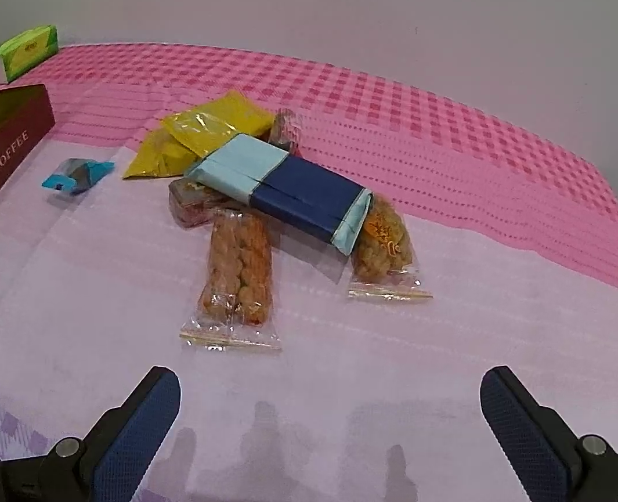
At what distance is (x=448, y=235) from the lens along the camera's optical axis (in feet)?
0.901

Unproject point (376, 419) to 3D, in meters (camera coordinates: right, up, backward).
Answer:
(0.036, -0.091, -0.175)

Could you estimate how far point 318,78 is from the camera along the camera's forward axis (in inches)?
17.32

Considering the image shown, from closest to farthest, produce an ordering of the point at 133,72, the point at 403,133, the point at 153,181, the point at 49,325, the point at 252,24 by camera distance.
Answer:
the point at 49,325 → the point at 153,181 → the point at 403,133 → the point at 133,72 → the point at 252,24

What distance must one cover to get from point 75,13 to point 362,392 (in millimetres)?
767

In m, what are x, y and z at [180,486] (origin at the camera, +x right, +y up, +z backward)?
(-0.065, -0.113, -0.139)

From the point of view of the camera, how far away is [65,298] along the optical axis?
0.194m

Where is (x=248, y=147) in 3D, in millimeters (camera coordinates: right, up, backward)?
(-44, 74, -248)

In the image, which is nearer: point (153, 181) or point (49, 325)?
point (49, 325)

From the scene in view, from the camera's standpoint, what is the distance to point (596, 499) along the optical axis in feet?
0.122

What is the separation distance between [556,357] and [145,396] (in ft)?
0.868

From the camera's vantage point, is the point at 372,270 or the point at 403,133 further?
the point at 403,133

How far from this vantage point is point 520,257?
10.67 inches

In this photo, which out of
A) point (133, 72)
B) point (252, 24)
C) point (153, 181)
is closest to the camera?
point (153, 181)

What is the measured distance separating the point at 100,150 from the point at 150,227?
13.0cm

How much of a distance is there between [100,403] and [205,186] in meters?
0.158

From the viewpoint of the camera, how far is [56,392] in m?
0.155

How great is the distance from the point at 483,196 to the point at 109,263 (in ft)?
1.078

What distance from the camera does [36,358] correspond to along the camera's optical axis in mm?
164

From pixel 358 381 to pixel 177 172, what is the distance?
0.694 feet

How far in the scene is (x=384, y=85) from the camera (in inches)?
17.91

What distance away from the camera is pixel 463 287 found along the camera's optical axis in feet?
0.795

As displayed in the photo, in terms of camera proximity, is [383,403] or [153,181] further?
[153,181]
